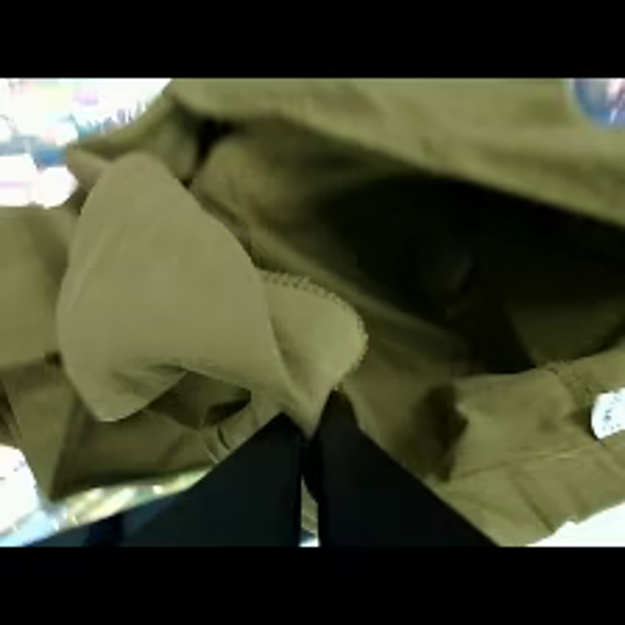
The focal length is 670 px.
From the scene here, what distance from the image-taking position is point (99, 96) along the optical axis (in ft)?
1.325

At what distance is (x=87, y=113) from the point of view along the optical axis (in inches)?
15.85

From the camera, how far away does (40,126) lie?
1.300 ft

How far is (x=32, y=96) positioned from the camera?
39.5 centimetres
